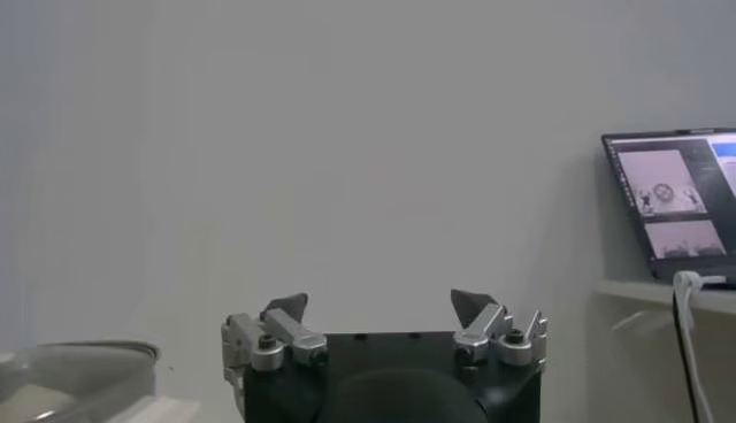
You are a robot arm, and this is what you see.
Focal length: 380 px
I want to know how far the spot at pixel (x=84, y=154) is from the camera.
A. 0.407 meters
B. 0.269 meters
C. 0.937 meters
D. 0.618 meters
D
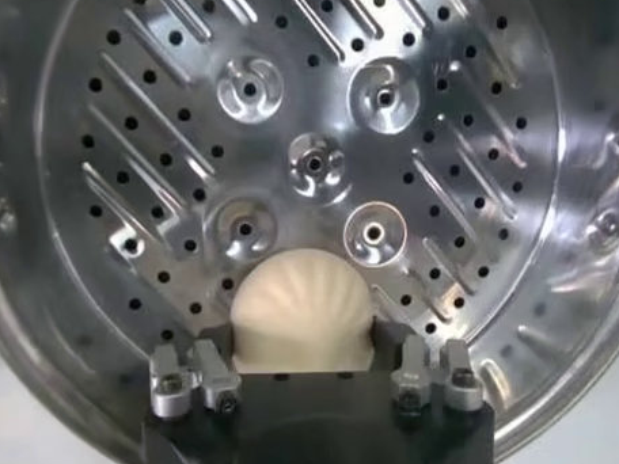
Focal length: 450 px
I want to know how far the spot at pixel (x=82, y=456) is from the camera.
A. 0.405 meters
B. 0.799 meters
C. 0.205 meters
A
